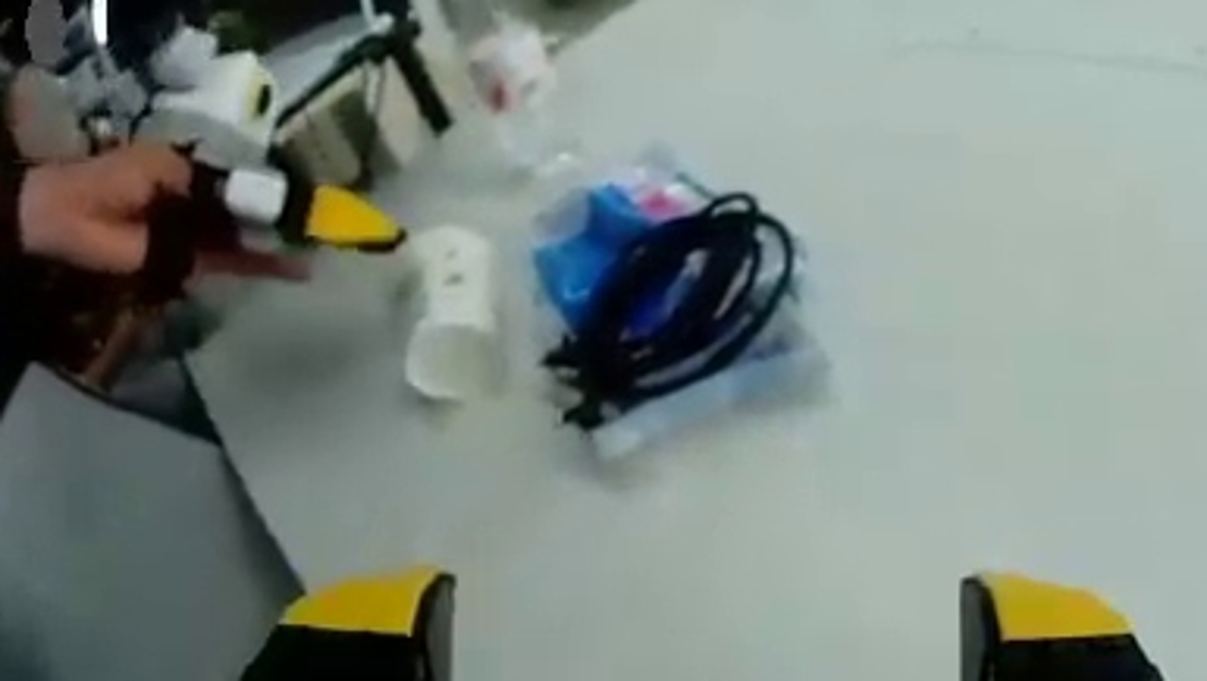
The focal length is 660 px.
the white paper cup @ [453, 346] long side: 10 cm.
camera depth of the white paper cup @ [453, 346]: 32 cm.
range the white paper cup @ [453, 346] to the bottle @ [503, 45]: 24 cm.
